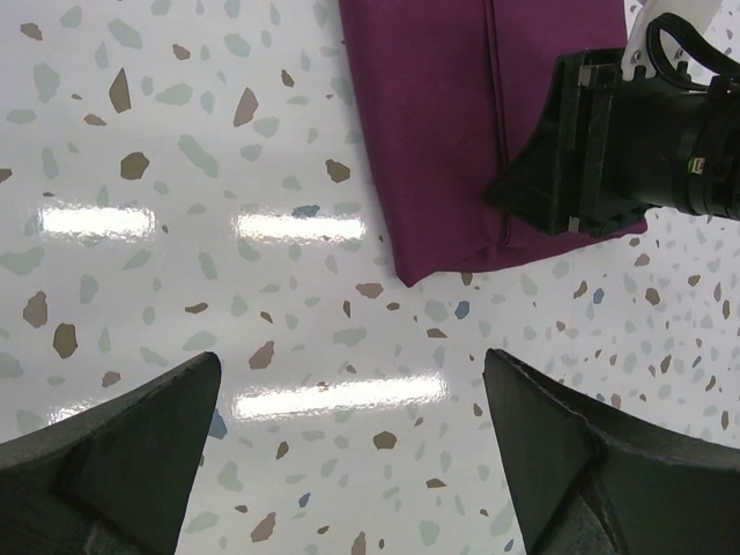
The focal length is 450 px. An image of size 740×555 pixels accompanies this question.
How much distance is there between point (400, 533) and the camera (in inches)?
13.60

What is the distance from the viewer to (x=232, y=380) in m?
0.299

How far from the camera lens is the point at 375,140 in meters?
0.310

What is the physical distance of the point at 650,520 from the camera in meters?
0.062

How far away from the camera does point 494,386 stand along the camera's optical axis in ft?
0.447

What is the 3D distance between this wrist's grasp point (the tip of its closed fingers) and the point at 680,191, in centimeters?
17.7

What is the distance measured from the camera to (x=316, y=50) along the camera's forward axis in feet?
1.033

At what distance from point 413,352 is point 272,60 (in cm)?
23.1

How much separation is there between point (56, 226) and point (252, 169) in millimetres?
120

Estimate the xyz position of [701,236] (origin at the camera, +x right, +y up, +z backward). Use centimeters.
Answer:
(33.6, 4.7, -46.3)

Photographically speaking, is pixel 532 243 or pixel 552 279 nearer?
pixel 532 243

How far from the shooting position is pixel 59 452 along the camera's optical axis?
0.073 m

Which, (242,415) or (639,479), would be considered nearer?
(639,479)

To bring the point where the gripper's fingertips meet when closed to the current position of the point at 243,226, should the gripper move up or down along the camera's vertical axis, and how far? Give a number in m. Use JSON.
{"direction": "up", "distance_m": 0.061}

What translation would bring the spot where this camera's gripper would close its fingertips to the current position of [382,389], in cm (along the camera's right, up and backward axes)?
(1.2, -5.6, -19.0)

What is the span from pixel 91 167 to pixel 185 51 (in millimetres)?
94

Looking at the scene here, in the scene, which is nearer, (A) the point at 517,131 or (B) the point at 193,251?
(B) the point at 193,251

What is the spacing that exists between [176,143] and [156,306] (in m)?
0.104

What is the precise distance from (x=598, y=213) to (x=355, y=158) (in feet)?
0.548

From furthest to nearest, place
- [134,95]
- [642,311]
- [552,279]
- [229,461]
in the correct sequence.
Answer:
[642,311], [552,279], [229,461], [134,95]

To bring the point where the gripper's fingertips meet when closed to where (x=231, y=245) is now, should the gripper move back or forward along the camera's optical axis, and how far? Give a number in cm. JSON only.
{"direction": "forward", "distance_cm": 14.9}

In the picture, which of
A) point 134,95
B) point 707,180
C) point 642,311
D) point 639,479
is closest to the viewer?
point 639,479

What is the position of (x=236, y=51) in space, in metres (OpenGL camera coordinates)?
(-0.093, 0.152, -0.296)

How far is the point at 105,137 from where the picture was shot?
0.886ft

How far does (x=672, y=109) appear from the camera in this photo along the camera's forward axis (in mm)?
211

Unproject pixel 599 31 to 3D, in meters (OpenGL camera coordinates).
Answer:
(0.186, 0.210, -0.374)

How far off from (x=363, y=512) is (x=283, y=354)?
13.6 cm
